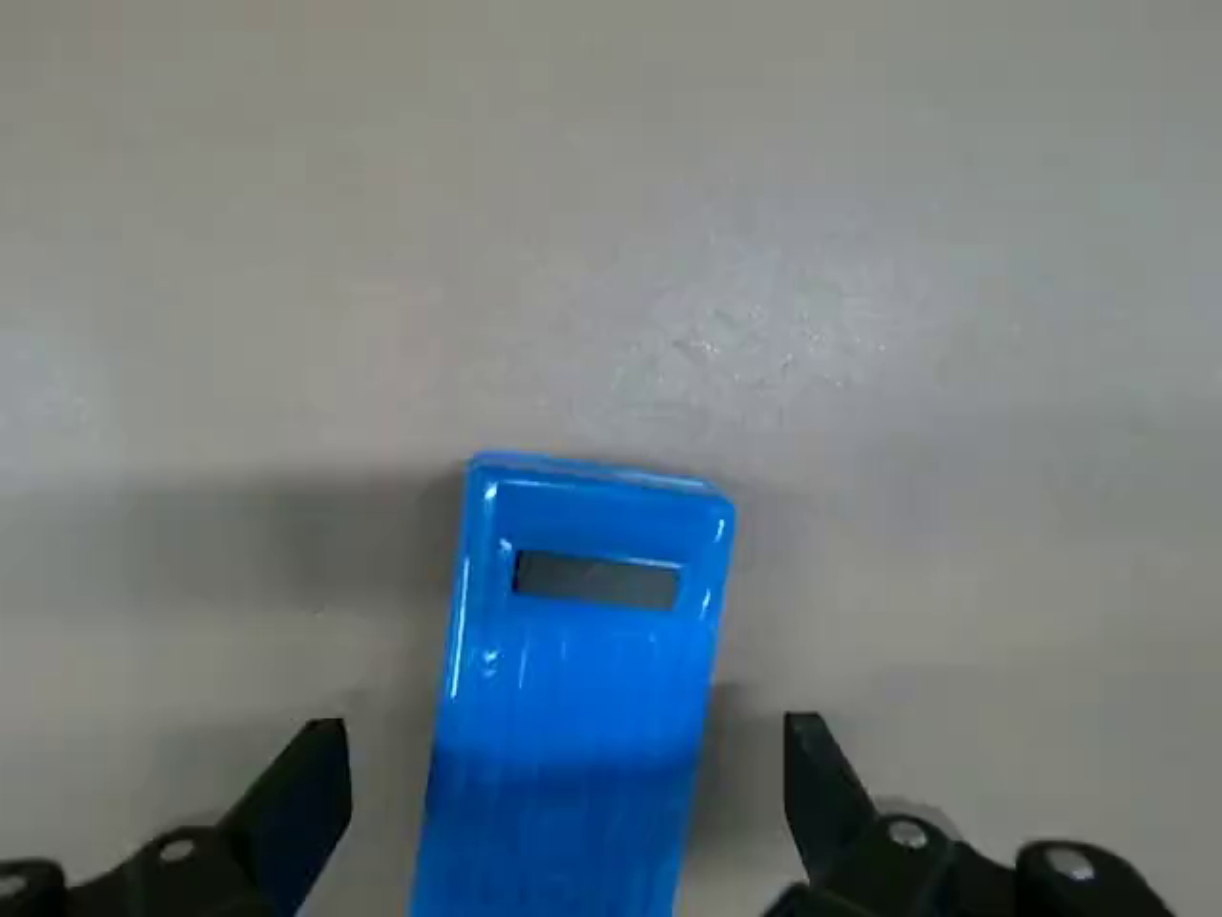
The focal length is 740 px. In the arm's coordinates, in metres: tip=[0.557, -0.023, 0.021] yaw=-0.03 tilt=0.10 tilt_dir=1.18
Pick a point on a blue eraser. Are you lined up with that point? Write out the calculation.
Blue eraser: at (592, 568)
Where the gripper would land: (572, 720)
Offset right in the picture: about 0.005 m
Offset up in the picture: about 0.035 m
Picture right, in the arm's axes = (cos(yaw), sin(yaw)) = (cos(-0.03), sin(-0.03)) = (1.000, -0.030)
Picture up, in the arm's axes = (-sin(yaw), cos(yaw)) = (0.030, 1.000)
Move = offset right * picture right + offset up * picture up = 0.005 * (1.000, -0.030) + 0.035 * (0.030, 1.000) = (0.006, 0.035) m
New position = tip + move = (0.557, -0.023) + (0.006, 0.035) = (0.563, 0.012) m
Length of the move = sqrt(0.006^2 + 0.035^2) = 0.036 m
Lined up (within 0.02 m)? 0.036 >= 0.02, so no
